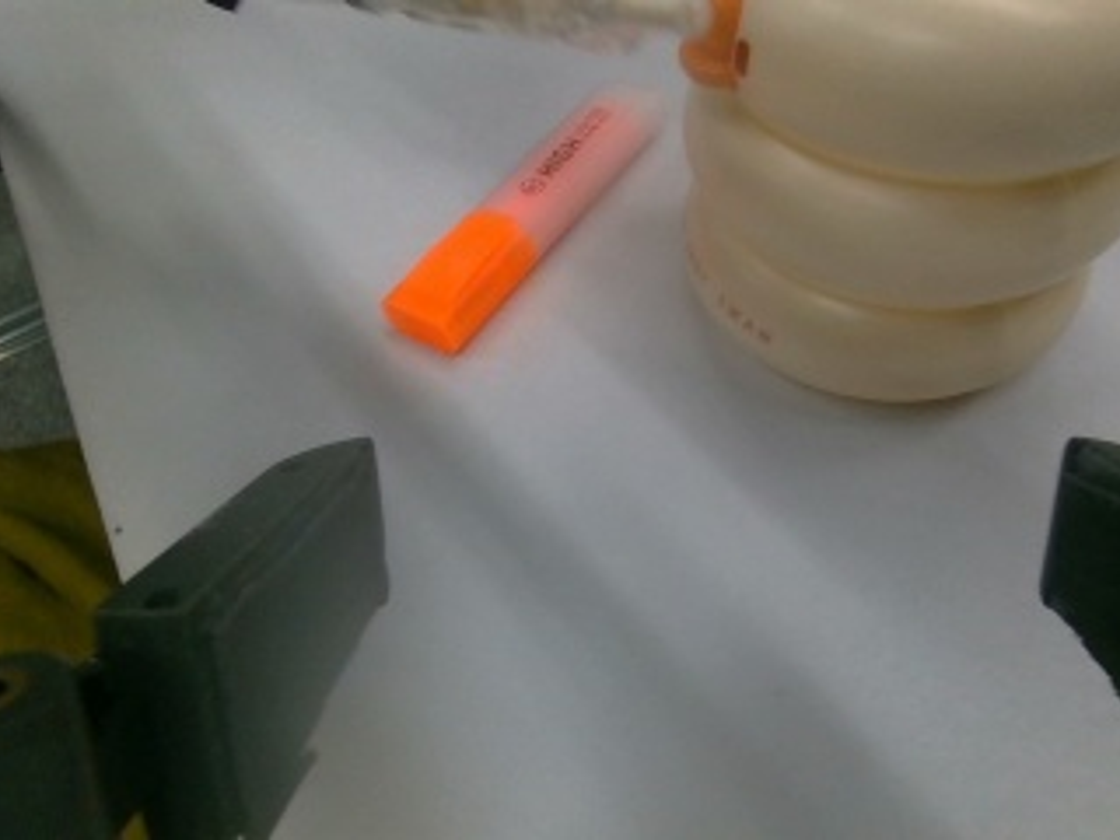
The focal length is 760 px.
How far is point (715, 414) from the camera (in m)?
0.189
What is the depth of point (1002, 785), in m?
0.138
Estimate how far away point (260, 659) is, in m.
0.064
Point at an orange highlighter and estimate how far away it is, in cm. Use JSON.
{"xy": [467, 274], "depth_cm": 20.2}
